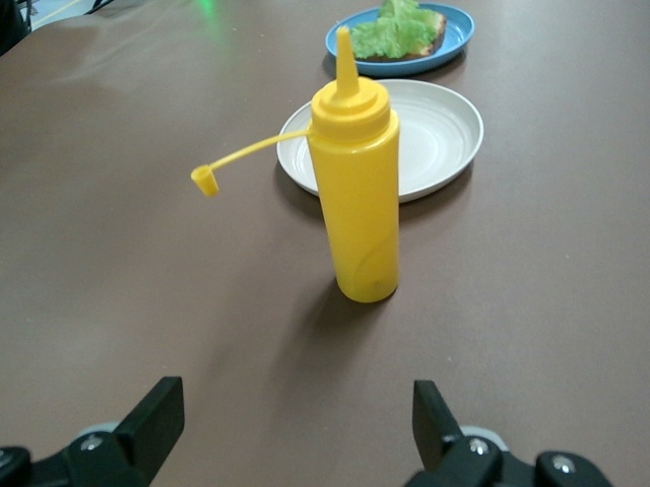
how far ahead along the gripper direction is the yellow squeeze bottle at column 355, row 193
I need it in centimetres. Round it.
6

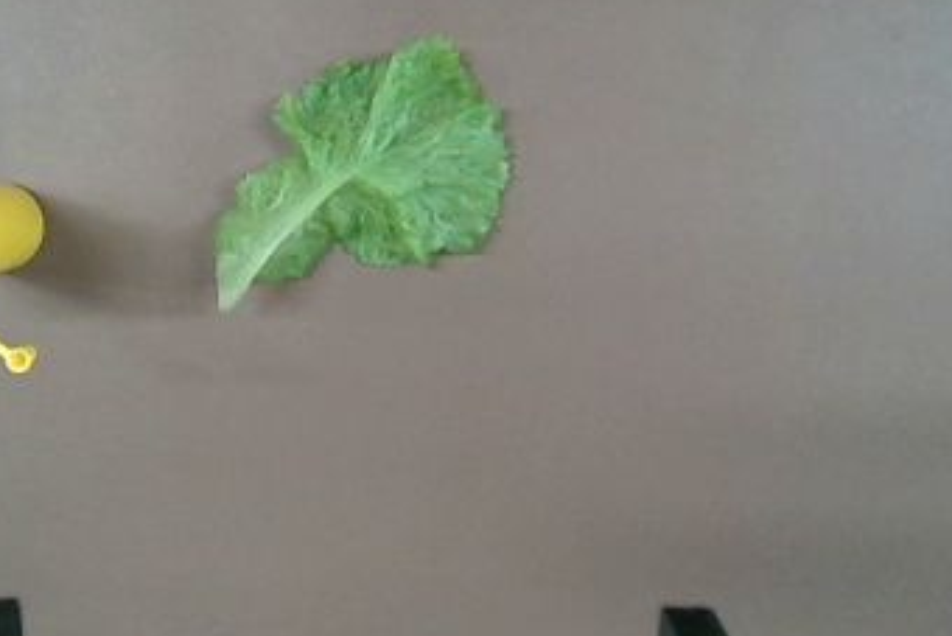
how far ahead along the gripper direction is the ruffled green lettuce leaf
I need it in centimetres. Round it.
40

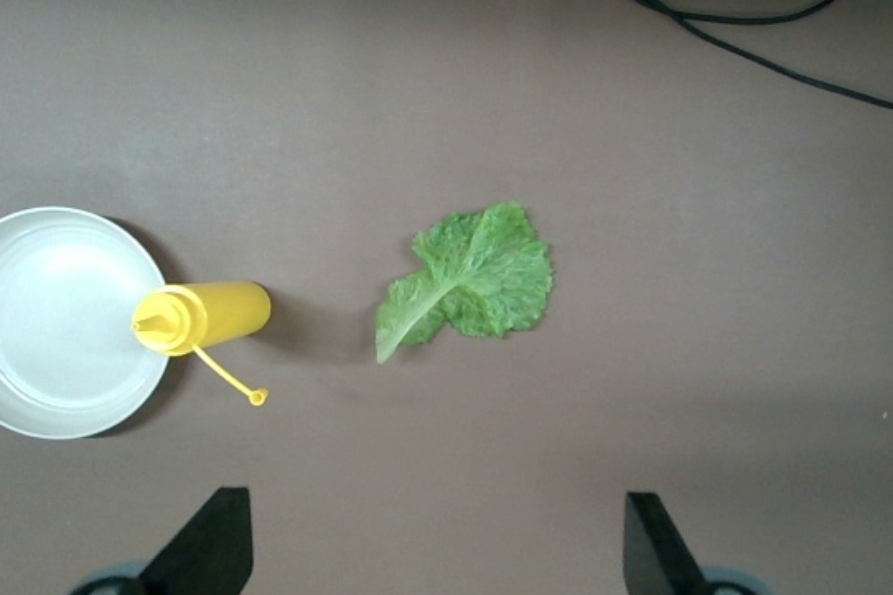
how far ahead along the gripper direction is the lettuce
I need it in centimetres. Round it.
38

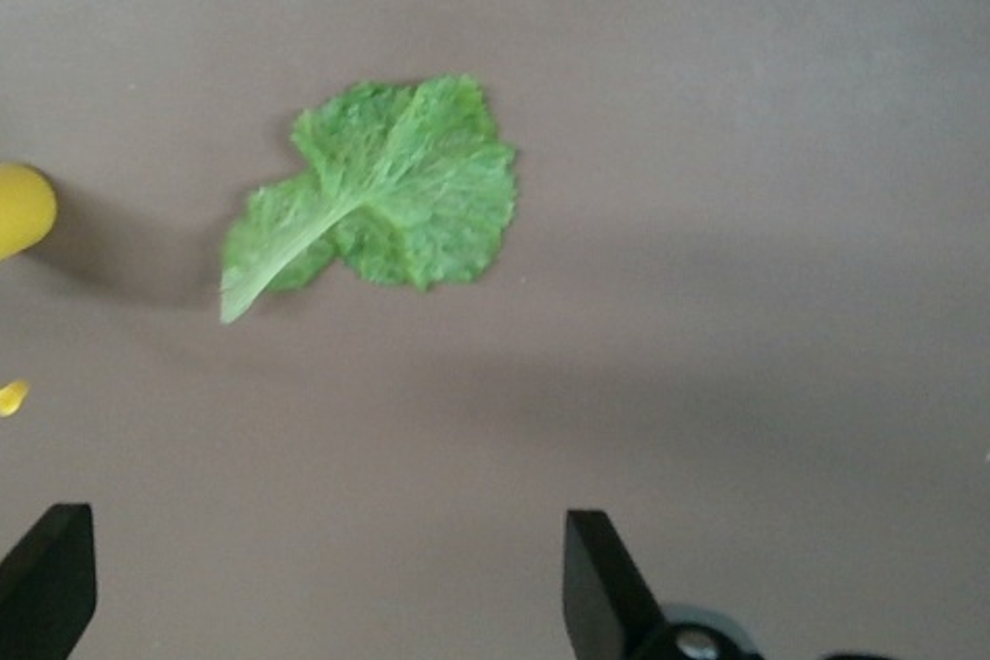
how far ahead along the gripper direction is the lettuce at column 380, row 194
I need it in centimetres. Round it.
26

